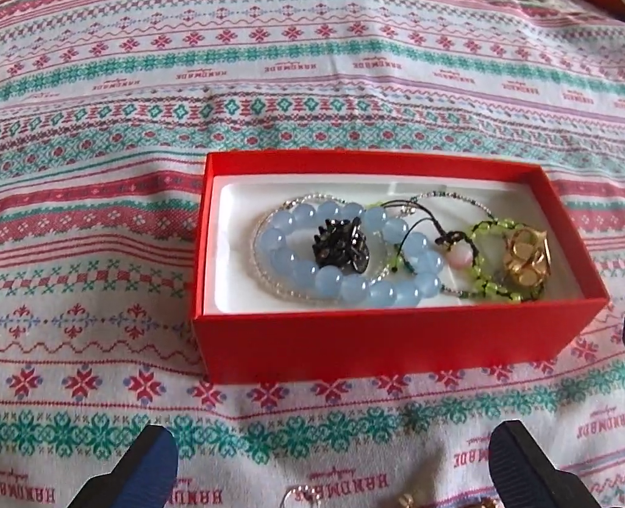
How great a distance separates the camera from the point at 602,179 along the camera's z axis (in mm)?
300

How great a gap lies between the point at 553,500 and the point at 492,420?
12.0 cm

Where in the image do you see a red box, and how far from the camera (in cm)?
[385, 337], 17.4 cm

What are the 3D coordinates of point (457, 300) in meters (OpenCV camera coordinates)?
(0.064, 0.020, 0.192)

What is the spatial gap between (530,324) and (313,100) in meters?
0.209

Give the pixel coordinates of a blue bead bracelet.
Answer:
[396, 289]

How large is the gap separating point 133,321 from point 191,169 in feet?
0.347

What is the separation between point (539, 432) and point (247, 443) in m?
0.135

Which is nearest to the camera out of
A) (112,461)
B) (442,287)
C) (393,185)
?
(112,461)

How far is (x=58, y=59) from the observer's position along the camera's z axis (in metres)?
0.336

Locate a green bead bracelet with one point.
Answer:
[482, 261]

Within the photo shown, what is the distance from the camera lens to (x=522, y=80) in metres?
0.379

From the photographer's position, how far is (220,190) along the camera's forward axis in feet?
0.700

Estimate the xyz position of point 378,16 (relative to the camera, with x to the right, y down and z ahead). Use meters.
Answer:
(0.059, -0.226, 0.379)

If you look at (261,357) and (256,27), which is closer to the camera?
(261,357)

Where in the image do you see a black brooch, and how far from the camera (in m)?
(338,249), 0.189 m

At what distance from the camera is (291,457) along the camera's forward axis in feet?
0.577

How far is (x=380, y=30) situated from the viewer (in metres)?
0.369

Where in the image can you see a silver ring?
[300, 504]

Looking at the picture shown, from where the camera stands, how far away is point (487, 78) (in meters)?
0.374

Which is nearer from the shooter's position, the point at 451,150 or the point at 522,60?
the point at 451,150

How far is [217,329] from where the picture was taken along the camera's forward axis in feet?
0.517
